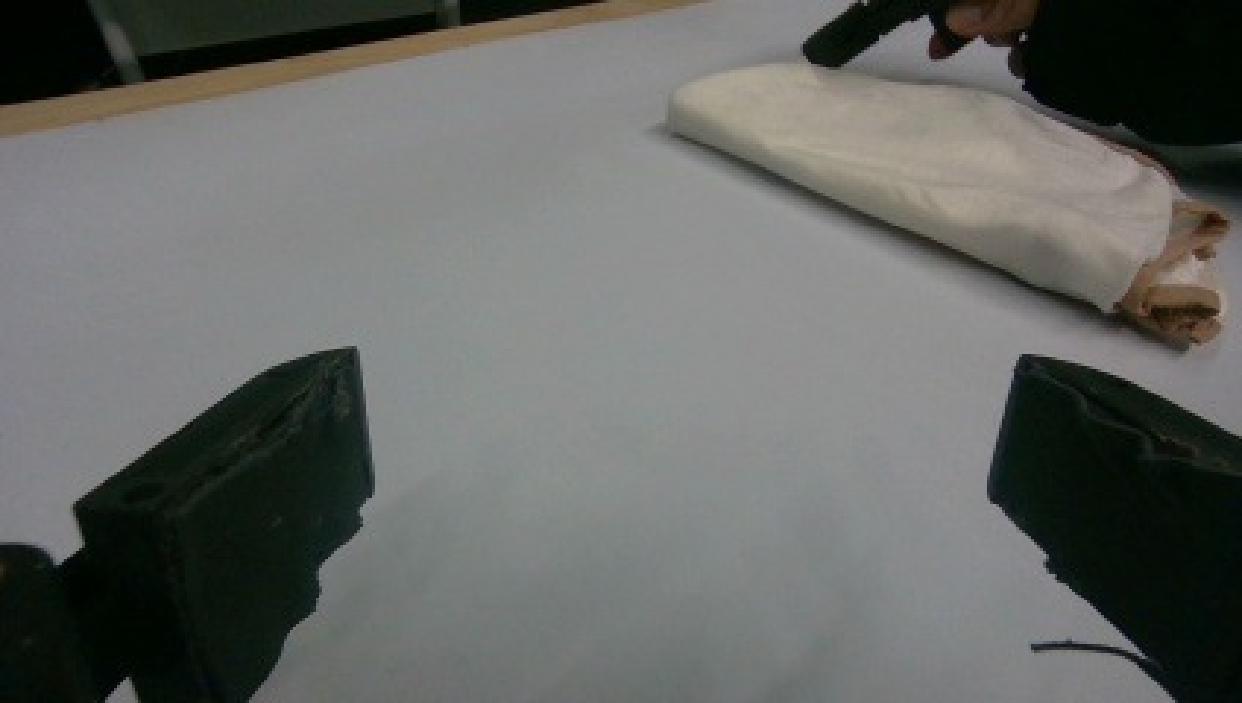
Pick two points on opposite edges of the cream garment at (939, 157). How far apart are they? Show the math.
True span ≈ 22.3 cm
Edges: (737, 71), (1214, 274)
Apparent span = √((1214 − 737)² + (274 − 71)²) = 518 px
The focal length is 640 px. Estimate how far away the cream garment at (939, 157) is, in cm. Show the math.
Distance from the camera = focal length × true span ÷ apparent span = 640 × 22.3 ÷ 518 = 27.6 cm
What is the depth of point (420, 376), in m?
0.188
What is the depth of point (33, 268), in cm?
21.4
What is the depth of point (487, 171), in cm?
28.2
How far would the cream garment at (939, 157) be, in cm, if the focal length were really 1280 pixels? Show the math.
Distance from the camera = focal length × true span ÷ apparent span = 1280 × 22.3 ÷ 518 = 55.1 cm
